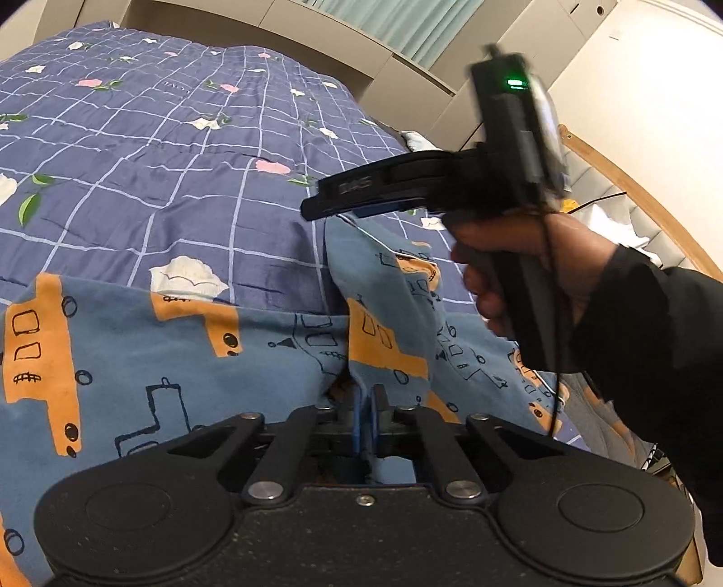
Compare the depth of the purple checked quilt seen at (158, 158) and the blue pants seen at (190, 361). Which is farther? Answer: The purple checked quilt
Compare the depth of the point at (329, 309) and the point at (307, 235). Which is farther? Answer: The point at (307, 235)
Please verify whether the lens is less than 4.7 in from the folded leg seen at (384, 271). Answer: No
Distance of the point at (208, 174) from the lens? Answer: 10.8 in
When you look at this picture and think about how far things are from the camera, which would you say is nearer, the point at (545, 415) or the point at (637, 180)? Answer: The point at (545, 415)
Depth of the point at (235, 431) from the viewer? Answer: 3.3 in
